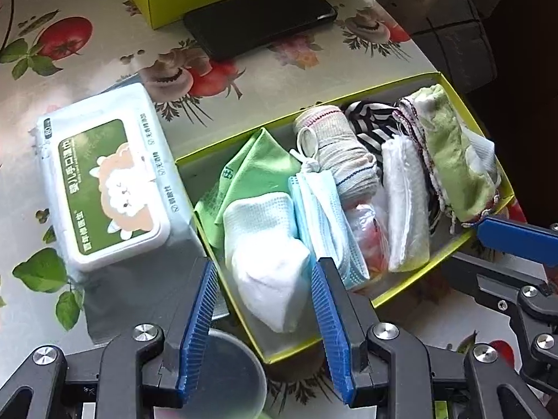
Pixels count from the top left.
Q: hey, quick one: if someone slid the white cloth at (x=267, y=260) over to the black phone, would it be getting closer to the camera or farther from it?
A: Farther
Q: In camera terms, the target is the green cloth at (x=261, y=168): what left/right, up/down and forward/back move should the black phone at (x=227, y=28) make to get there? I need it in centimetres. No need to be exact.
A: Right by 3 cm, down by 15 cm, back by 7 cm
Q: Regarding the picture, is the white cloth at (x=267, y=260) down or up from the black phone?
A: Down
